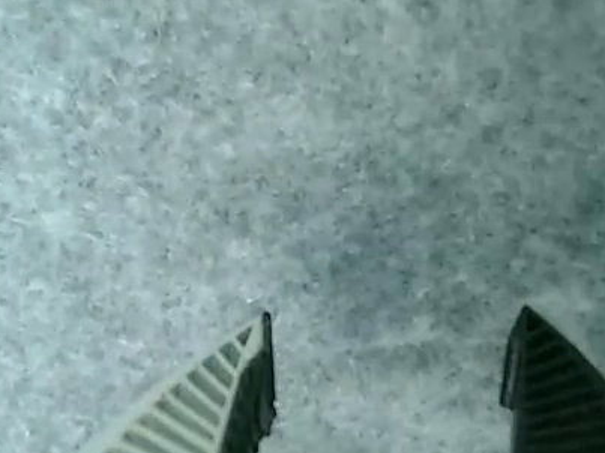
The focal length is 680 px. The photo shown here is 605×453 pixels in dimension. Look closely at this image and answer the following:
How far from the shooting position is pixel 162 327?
148 mm

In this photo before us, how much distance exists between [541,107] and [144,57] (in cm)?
7.8

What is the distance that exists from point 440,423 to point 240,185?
6.8 cm

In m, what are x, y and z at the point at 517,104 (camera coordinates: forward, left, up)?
(0.132, -0.042, 0.024)

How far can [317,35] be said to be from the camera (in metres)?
0.132

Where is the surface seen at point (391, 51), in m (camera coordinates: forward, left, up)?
(0.132, -0.017, 0.034)

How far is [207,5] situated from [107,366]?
0.079 meters

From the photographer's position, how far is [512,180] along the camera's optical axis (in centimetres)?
13.6

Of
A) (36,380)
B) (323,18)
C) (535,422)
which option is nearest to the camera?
(535,422)

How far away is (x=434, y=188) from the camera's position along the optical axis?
13.7 centimetres

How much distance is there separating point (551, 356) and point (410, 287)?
0.038m

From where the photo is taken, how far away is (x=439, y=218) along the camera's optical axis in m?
0.139

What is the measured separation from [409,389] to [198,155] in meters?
0.067

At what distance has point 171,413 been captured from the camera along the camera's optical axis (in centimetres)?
10.1

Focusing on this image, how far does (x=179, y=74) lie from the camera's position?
136 mm

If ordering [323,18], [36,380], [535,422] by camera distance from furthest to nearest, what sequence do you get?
1. [36,380]
2. [323,18]
3. [535,422]

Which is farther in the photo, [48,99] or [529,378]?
[48,99]

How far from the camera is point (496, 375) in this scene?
0.145 m

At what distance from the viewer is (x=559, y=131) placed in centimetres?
13.3

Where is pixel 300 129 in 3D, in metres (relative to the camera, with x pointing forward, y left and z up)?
(0.137, 0.000, 0.019)

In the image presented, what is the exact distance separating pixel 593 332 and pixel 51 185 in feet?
0.386

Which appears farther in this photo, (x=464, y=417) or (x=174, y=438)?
(x=464, y=417)

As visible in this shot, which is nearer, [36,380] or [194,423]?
[194,423]
